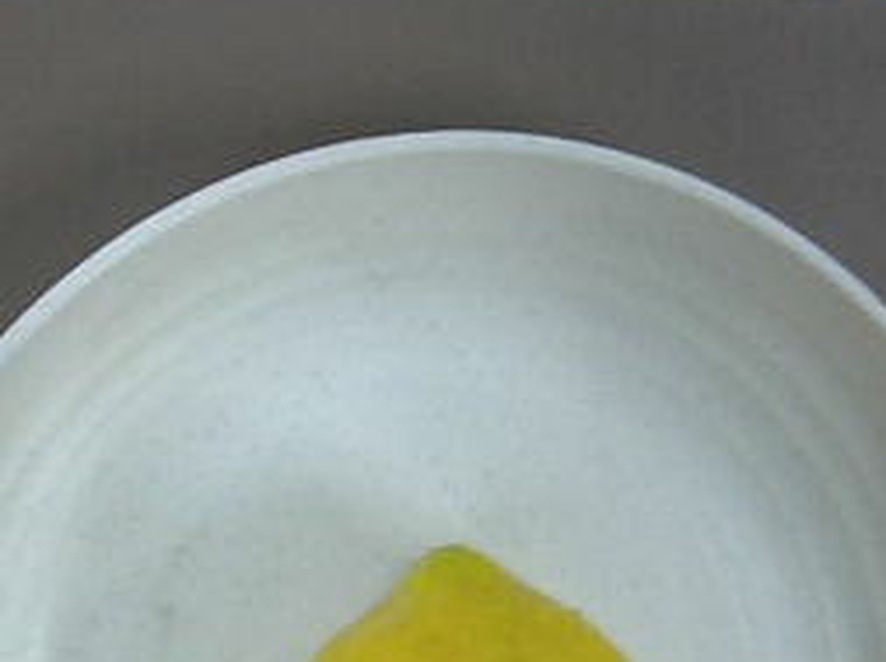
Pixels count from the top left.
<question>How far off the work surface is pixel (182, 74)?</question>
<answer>0.0 inches.</answer>
